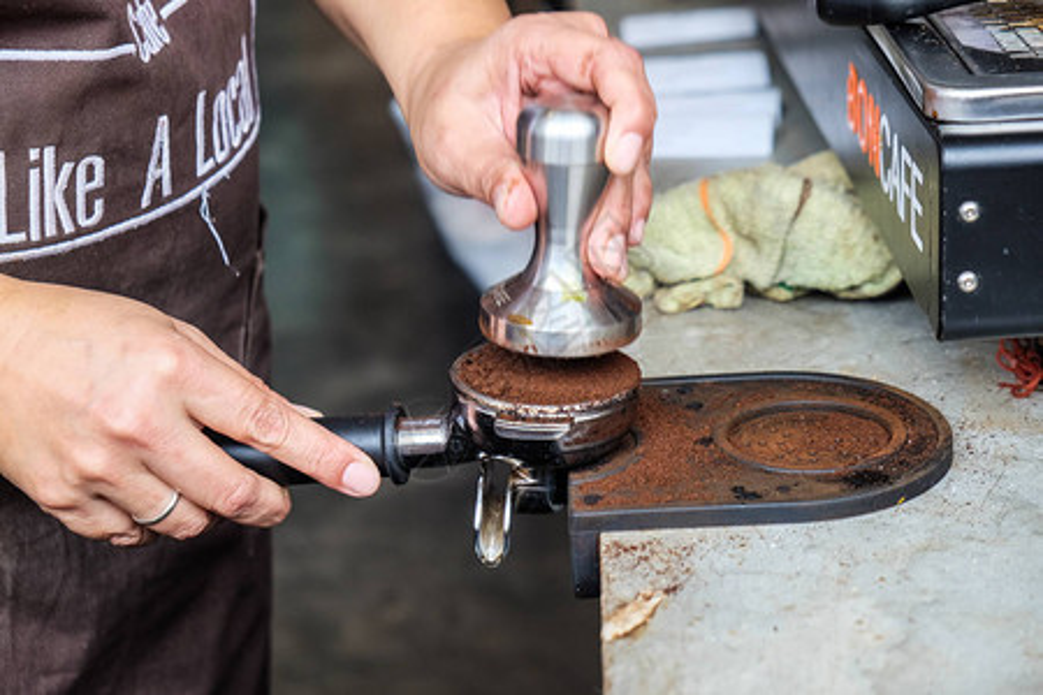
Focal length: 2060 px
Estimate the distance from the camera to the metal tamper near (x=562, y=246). 76.3 centimeters
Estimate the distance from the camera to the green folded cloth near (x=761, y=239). 94.0 centimeters
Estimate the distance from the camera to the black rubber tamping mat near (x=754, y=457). 78.3 centimeters
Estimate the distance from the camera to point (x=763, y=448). 79.3 centimeters
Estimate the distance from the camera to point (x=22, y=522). 83.4 centimeters
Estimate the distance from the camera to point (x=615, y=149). 74.2 centimeters
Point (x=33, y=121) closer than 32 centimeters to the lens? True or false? false
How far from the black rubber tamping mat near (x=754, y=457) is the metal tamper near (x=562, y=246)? 11.0 centimeters
